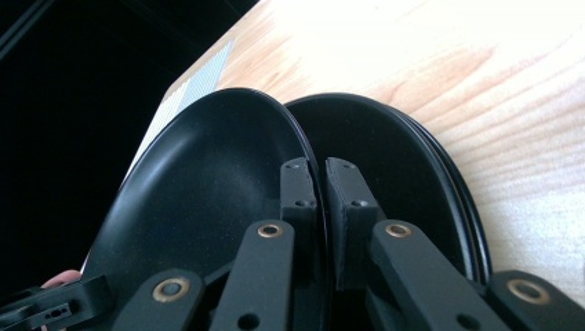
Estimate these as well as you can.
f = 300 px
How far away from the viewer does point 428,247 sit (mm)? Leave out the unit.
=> 63
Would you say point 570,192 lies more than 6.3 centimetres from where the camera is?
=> Yes.
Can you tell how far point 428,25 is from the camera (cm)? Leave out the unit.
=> 18.7
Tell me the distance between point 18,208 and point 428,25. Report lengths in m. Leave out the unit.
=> 1.291
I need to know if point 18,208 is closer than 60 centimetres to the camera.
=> No.
